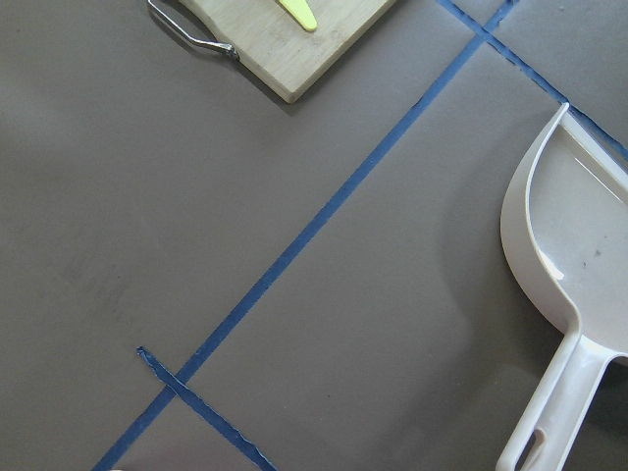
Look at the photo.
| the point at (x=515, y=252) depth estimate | 355 mm |
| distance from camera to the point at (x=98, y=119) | 358 mm |
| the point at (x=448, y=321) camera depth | 362 mm |
